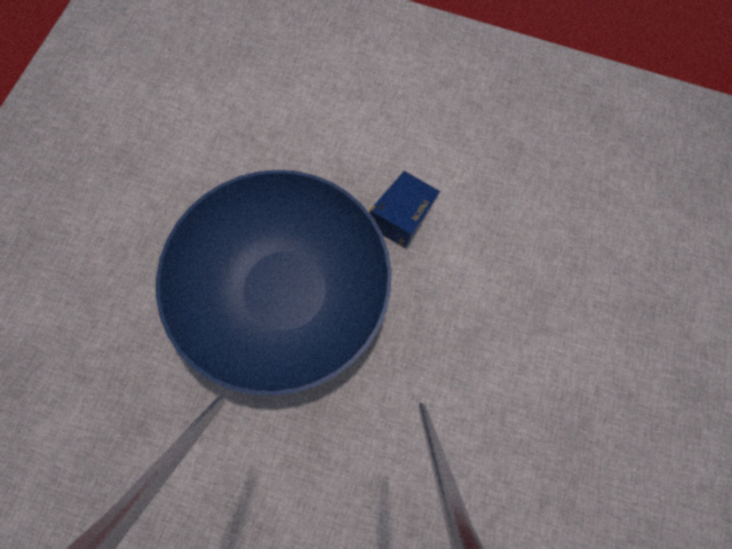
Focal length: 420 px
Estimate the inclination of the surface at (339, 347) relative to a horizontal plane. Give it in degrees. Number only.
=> 48
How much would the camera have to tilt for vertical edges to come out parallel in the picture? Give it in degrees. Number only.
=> 74
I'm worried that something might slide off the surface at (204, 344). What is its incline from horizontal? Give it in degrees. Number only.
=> 55
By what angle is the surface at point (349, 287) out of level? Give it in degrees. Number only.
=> 33
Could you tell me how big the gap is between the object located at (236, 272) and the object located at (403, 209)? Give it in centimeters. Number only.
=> 1.1
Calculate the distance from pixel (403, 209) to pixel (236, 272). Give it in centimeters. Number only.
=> 15.5
